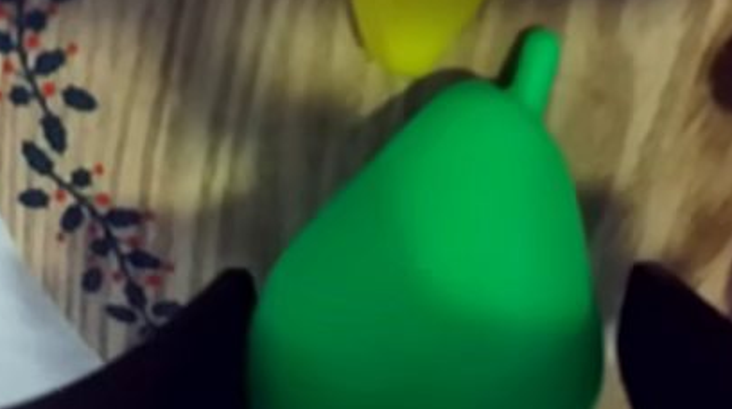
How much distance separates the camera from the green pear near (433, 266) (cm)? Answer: 10.4 cm
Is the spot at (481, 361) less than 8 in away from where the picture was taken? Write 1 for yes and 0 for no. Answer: 1
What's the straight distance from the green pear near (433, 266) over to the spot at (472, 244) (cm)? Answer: 0.7 cm
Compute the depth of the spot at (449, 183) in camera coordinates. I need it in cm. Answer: 11.0 cm
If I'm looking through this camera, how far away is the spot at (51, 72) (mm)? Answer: 131 mm
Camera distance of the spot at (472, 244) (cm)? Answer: 10.5 cm
